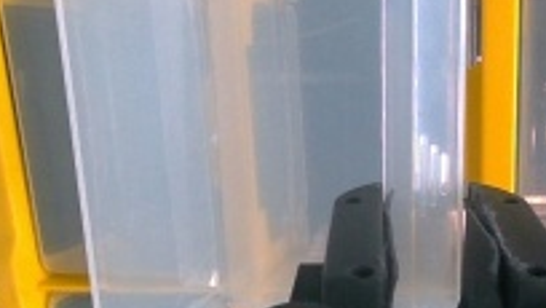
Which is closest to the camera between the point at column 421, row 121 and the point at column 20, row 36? the point at column 421, row 121
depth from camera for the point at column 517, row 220 approx. 3.5 inches
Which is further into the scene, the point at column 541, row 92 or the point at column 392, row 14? the point at column 541, row 92
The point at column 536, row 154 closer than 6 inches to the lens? no
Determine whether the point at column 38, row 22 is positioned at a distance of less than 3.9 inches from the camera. no
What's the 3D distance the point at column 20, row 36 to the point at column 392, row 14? approx. 7.1 inches
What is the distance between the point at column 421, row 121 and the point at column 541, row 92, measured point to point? approx. 7.1 inches
